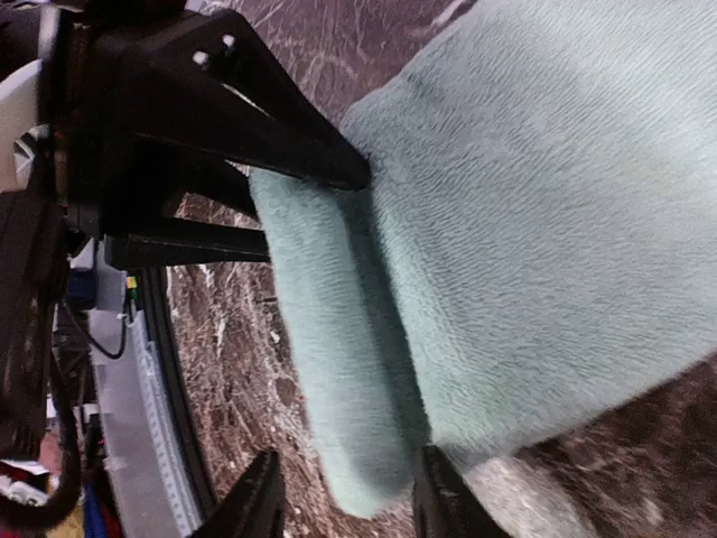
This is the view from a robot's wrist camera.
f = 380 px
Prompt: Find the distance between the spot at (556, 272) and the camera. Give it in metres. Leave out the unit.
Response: 0.09

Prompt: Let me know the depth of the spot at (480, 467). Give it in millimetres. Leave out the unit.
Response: 111

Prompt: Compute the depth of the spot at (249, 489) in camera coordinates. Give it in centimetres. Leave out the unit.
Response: 7

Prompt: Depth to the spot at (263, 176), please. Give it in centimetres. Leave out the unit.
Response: 13

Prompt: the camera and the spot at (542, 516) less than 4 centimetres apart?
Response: Nope.

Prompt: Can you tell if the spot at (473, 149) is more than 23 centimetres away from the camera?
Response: Nope.

